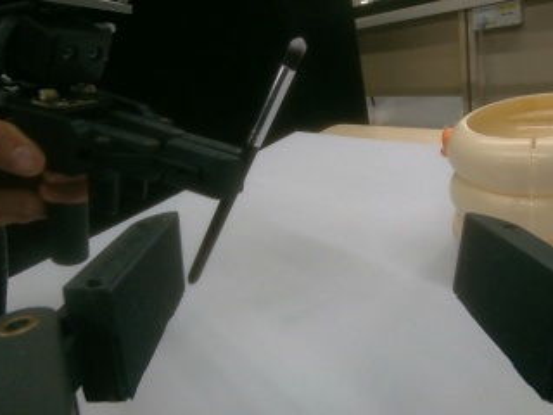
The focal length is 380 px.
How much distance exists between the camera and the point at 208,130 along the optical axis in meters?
1.34

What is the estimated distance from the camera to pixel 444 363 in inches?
8.39

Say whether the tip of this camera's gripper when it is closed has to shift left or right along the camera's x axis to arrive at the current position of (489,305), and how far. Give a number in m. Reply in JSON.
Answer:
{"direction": "right", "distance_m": 0.039}

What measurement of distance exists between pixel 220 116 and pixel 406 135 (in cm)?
89.9

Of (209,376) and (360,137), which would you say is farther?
(360,137)

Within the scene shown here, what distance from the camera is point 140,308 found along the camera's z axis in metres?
0.07

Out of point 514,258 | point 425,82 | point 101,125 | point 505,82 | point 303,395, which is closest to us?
point 514,258

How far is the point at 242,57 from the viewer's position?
1359 millimetres

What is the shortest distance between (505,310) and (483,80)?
1.74 metres

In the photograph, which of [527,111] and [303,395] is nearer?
[303,395]

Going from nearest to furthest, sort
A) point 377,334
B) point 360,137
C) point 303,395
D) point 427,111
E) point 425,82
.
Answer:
point 303,395 < point 377,334 < point 360,137 < point 425,82 < point 427,111

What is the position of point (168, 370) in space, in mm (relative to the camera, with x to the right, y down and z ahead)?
(-77, 116, 268)

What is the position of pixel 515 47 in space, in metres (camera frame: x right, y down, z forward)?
(0.902, -0.603, 1.384)

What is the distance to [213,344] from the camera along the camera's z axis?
0.28m

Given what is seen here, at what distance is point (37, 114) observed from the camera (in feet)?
0.61

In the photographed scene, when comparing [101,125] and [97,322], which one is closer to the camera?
[97,322]

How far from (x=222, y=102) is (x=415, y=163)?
102.4 cm

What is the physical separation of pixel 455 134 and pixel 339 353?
0.536ft

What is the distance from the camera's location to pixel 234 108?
4.509 feet

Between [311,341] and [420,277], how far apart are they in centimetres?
9.5

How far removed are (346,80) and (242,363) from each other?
1311mm

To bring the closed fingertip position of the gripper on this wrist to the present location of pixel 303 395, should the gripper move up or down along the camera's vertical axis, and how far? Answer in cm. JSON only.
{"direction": "down", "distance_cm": 10.5}

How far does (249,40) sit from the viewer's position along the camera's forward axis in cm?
136.1

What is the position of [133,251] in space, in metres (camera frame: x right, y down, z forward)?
(-0.029, 0.009, 0.077)

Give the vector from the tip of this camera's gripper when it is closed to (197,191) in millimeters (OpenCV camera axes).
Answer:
(-52, -15, 85)

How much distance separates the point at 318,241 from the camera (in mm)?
358

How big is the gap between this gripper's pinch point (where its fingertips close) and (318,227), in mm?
268
